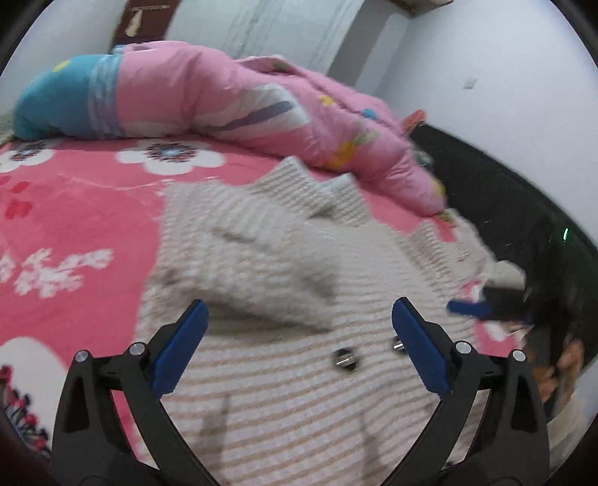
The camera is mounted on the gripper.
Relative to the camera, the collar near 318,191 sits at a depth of 429 millimeters.
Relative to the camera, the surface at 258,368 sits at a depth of 158 millimeters.
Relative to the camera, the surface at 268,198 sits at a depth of 383 millimeters.
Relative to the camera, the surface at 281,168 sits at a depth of 417 millimeters.
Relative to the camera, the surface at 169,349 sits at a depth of 67 millimeters.
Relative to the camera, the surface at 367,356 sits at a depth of 201 millimeters.
